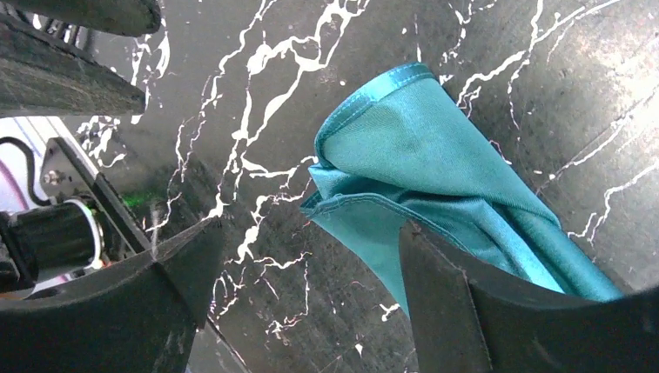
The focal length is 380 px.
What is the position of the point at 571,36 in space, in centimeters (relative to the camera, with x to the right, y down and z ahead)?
(9.2, -5.7, 14.1)

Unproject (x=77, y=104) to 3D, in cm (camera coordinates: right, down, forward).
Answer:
(-5.7, -1.9, 8.5)

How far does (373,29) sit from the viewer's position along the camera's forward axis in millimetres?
181

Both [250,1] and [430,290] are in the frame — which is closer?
[430,290]

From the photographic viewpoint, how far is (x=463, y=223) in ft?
0.488

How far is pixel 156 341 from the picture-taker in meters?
0.091

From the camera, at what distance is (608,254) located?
148 mm

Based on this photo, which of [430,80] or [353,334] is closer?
[430,80]

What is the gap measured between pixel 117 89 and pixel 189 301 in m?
0.063

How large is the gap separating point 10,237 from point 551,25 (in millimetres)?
366

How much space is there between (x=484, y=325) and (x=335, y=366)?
0.186 metres

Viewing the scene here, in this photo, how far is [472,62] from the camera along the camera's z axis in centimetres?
16.1

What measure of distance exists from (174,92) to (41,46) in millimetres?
205

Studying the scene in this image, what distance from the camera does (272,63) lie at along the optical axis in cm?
21.5

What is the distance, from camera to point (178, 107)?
0.870 ft

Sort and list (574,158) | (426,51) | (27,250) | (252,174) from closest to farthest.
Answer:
(574,158), (426,51), (252,174), (27,250)

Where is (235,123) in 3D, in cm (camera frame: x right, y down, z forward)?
(-6.0, -4.0, 23.9)

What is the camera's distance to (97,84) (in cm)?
8.1

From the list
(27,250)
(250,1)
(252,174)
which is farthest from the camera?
(27,250)

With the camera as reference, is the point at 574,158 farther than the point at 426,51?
No

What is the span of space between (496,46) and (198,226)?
0.452ft

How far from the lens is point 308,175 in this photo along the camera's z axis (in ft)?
0.712
